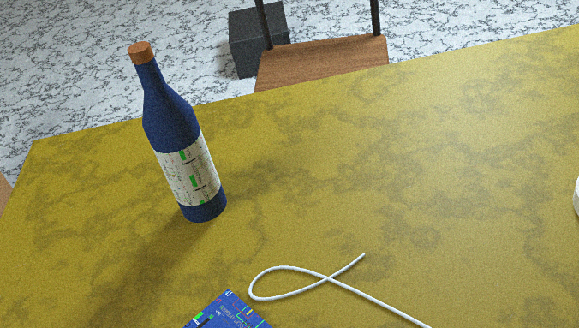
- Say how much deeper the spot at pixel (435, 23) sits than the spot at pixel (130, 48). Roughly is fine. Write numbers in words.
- two thousand forty-five millimetres
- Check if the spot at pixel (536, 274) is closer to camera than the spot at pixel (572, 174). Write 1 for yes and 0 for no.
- 1
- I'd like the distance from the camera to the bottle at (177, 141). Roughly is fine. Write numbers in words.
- seven hundred sixty-one millimetres
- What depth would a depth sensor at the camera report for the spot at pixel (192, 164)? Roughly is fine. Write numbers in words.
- seven hundred ninety-three millimetres
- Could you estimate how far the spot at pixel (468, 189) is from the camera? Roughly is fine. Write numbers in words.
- eight hundred sixteen millimetres
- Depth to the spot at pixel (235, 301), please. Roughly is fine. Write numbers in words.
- seven hundred twenty-eight millimetres
